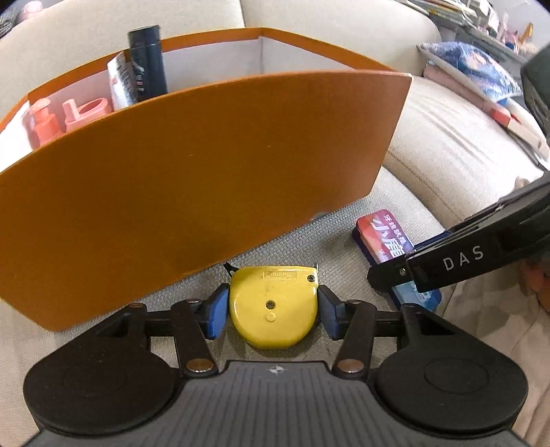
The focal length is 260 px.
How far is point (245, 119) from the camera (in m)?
0.106
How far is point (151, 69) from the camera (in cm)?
19.1
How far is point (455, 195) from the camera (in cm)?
25.4
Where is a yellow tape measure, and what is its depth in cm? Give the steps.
Pixel: (272, 300)
Edges: (229, 306), (316, 307)
Span in the image = √((316 - 229)² + (307 - 306)²) = 87 px
Actual span ≈ 4.5 cm
Depth = focal length · actual span / span in the image = 260 · 4.5 / 87 = 13.4 cm
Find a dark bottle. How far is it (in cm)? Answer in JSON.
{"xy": [146, 55], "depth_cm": 17.8}
